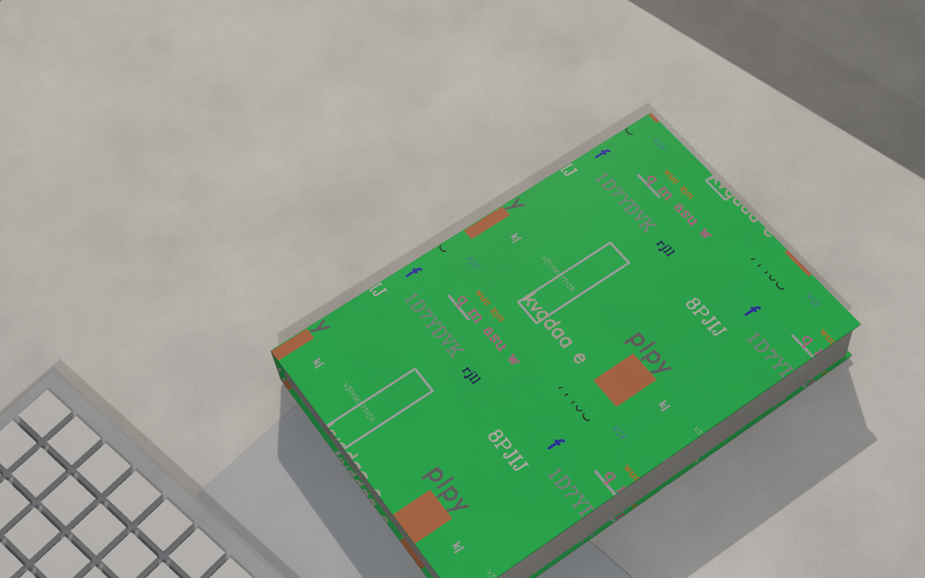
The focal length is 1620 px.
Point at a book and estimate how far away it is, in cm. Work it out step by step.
Position in the image: (563, 358)
Endpoints: (478, 220), (665, 486)
Size in the image = sqrt((665 - 478)^2 + (486 - 220)^2) = 325 px
True size ≈ 13.9 cm
Distance = focal length * true size / size in the image = 1620 * 13.9 / 325 = 69.3 cm
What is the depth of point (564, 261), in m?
0.687
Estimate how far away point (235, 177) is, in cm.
75.7
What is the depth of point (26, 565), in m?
0.646
